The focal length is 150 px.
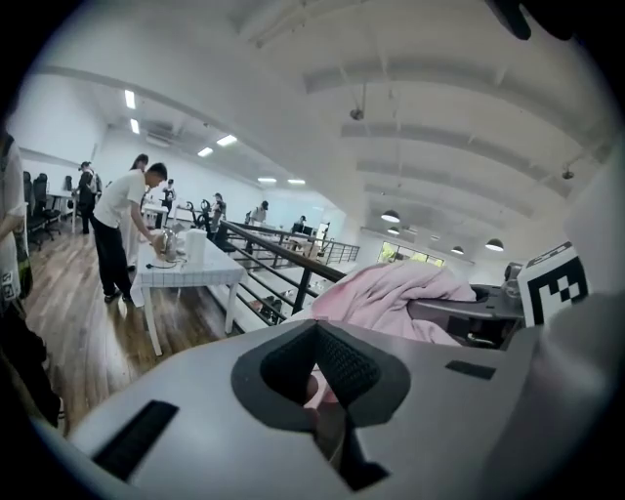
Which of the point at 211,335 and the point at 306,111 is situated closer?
the point at 211,335

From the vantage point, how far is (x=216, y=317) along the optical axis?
1.394 m

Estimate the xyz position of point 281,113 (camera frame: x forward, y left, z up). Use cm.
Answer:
(179.7, 50.7, 210.0)

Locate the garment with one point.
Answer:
(391, 292)

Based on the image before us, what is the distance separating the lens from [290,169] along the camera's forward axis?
245.3 centimetres

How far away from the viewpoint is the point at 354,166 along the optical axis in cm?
435.3

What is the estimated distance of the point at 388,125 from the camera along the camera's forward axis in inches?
91.98

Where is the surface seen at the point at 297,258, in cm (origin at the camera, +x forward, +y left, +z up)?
(114.3, 13.2, -7.9)

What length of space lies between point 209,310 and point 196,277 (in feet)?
2.942

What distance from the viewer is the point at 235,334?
129.5 centimetres

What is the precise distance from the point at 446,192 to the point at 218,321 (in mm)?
5929

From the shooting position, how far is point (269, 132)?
5.904 feet

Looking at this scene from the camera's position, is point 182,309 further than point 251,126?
No

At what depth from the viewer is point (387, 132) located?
97.03 inches

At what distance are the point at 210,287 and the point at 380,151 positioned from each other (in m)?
4.653

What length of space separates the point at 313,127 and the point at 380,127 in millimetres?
1433

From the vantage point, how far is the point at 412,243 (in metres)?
5.925

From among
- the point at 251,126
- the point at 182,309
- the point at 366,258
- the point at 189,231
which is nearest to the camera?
the point at 189,231
